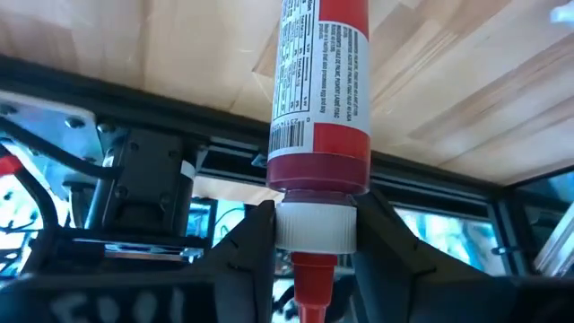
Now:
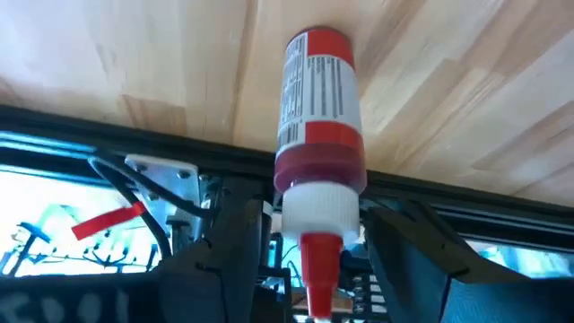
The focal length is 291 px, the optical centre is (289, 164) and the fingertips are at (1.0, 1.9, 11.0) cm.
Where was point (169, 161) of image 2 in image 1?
[53, 104]
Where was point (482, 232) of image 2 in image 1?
[410, 201]
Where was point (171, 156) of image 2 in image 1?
[54, 96]
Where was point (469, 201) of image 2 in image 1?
[400, 170]
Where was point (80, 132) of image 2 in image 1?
out of view
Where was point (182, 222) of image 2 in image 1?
[86, 183]
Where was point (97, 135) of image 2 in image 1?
out of view
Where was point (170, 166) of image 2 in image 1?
[55, 111]
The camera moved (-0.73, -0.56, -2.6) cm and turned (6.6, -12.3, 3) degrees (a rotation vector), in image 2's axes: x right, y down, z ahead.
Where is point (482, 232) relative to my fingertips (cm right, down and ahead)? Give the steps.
Same point in image 1: (410, 201)
Lens distortion: small, but the point shifts too little to triangulate reliably
Depth by eye ≈ 29.5 cm
Right of the camera ≈ 19.8 cm
Down from the camera ≈ 7.0 cm
From the fingertips = (right, down, depth) − fingertips = (19.8, 7.0, 29.5) − (1.0, 1.9, 11.0) = (18.8, 5.1, 18.5) cm
Between the fingers? no
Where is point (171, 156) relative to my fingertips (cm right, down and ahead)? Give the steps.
Same point in image 1: (54, 96)
Lens distortion: small
With the camera's turn undone = (54, 96) rotated by (-6.6, 12.3, -3) degrees = (144, 146)
Parallax in x = 144 − 171 = -27 px
Pixels from centre = 144 − 289 = -145 px
Depth = (focal length × move right − pixels from centre × move ahead) ÷ parallax = (291 × (-0.73) − (-145) × (-2.6)) ÷ (-27) = (-212.43 − 377) ÷ (-27) = -589.43 ÷ (-27) = 21.8 cm
Right of the camera = (x − centre x) × depth ÷ focal length = (171 − 289) × 21.8 ÷ 291 = -8.8 cm
Down from the camera = (y − centre y) × depth ÷ focal length = (156 − 164) × 21.8 ÷ 291 = -0.6 cm
From the fingertips = (right, down, depth) − fingertips = (-8.8, -0.6, 21.8) − (1.0, 1.9, 11.0) = (-9.8, -2.5, 10.8) cm
Between the fingers? no
